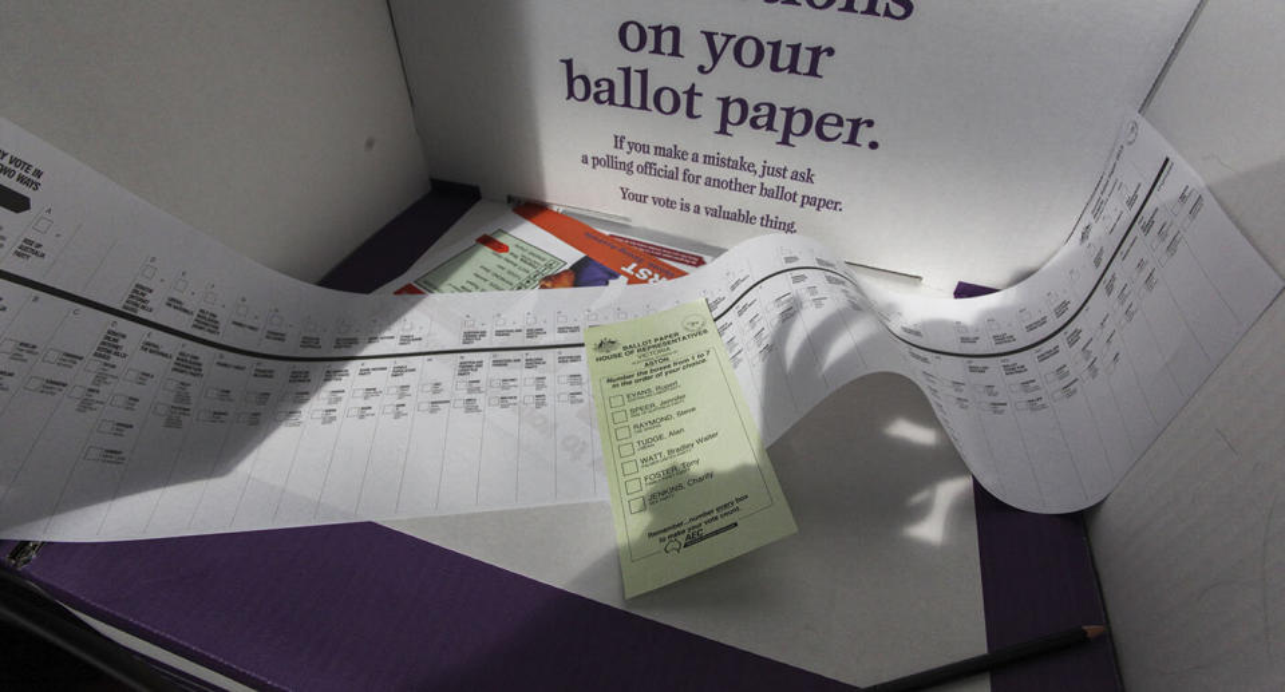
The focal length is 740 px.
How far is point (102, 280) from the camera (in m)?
0.476
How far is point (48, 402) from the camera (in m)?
0.450
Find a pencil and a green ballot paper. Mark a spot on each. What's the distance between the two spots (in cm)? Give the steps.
Pencil: pixel (992, 660), depth ≈ 41.5 cm
Green ballot paper: pixel (679, 447), depth ≈ 50.3 cm
Offset in the image plane ≈ 20.2 cm
Depth offset = 50.3 - 41.5 = 8.8 cm
Straight-line distance = √(offset in the image plane² + depth offset²) = √(20.2² + 8.8²) = 22.0 cm
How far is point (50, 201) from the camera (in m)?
0.446
